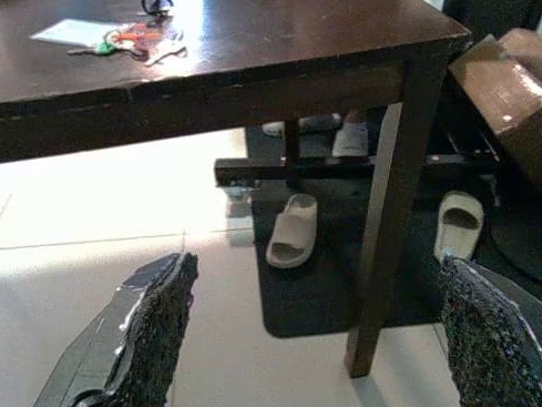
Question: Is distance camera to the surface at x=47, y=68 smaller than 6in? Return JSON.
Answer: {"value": false}

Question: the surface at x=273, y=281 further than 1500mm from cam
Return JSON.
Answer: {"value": false}

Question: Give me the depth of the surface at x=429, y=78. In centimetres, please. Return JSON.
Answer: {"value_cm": 44.1}

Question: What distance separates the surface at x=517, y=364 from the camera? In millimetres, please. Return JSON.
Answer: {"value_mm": 79}

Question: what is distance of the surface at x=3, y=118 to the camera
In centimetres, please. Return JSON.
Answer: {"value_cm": 37.3}

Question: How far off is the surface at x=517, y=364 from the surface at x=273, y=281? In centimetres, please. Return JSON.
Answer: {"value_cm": 98.1}

